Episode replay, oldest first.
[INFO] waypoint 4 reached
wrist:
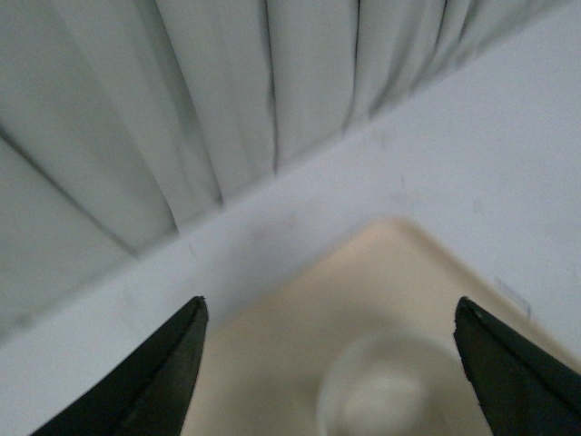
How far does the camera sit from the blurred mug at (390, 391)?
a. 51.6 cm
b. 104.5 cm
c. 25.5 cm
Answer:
c. 25.5 cm
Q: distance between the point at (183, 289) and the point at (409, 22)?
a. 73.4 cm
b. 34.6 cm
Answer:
b. 34.6 cm
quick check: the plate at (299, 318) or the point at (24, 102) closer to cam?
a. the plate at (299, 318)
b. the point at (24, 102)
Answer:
b. the point at (24, 102)
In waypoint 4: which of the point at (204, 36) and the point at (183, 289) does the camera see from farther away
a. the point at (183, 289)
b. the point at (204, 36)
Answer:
a. the point at (183, 289)
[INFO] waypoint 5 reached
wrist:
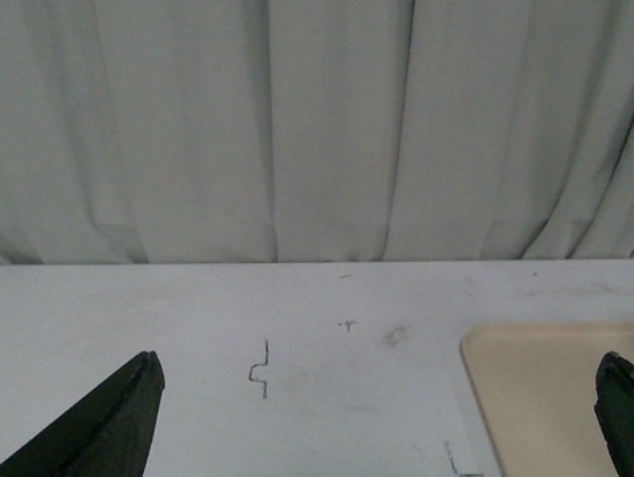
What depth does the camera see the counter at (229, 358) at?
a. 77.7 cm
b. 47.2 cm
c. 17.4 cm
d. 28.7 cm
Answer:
b. 47.2 cm
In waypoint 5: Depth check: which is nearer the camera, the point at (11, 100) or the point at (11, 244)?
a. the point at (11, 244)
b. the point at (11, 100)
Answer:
b. the point at (11, 100)
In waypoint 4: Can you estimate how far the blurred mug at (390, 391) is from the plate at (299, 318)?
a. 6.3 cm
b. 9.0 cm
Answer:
b. 9.0 cm
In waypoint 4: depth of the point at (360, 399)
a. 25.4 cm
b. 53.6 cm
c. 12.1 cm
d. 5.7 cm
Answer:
a. 25.4 cm
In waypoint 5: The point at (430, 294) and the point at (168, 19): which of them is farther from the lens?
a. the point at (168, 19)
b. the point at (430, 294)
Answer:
b. the point at (430, 294)
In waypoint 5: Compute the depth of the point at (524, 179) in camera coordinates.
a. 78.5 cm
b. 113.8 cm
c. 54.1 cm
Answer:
c. 54.1 cm
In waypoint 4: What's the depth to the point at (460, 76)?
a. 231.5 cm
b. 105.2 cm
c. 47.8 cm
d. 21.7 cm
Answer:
c. 47.8 cm
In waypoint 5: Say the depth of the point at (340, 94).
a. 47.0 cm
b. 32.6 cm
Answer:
a. 47.0 cm
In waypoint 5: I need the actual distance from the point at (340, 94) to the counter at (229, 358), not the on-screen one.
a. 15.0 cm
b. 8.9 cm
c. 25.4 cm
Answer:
c. 25.4 cm
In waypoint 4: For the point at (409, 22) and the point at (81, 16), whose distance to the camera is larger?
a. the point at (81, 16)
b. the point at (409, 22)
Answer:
b. the point at (409, 22)
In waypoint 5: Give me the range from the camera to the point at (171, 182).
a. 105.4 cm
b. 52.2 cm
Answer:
b. 52.2 cm
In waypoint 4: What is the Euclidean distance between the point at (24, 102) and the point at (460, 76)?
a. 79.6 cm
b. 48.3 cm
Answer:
b. 48.3 cm
